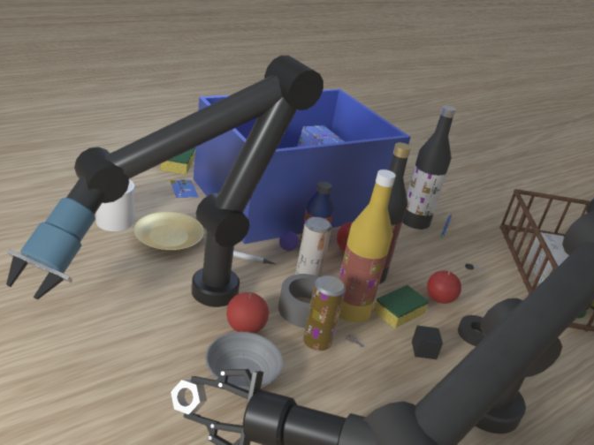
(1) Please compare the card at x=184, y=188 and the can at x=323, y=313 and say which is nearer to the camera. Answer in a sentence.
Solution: Checking the card at x=184, y=188 against the can at x=323, y=313, the one with less depth is the can.
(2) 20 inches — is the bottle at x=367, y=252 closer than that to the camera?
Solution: Nope
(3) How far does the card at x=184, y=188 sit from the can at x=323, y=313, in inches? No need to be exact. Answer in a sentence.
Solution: The straight-line distance between the can at x=323, y=313 and the card at x=184, y=188 is 24 inches.
